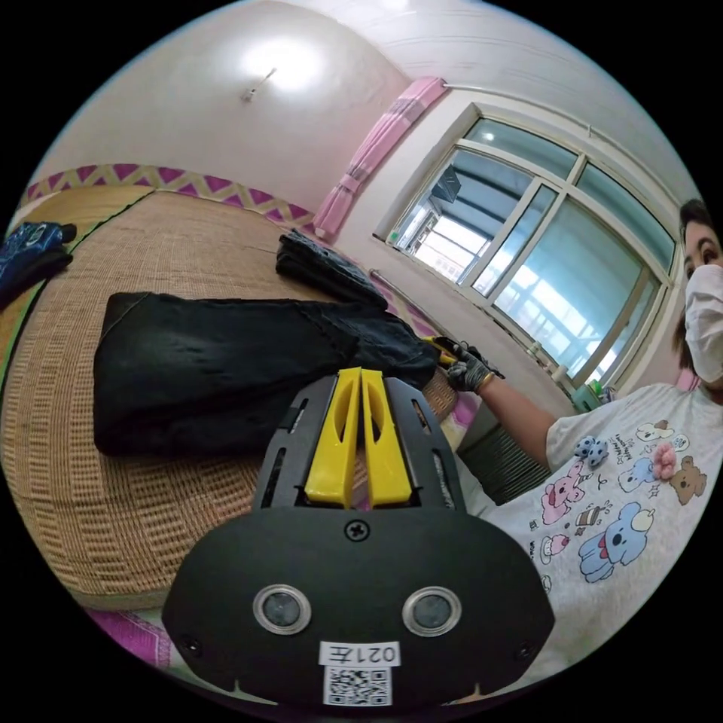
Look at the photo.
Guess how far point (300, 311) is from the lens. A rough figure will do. 373 mm.
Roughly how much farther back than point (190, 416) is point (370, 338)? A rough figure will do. 316 mm.
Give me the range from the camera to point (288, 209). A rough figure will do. 1657 mm.
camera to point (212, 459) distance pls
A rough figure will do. 145 mm.
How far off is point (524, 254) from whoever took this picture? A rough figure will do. 1076 mm.
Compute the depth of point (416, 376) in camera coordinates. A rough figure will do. 454 mm.
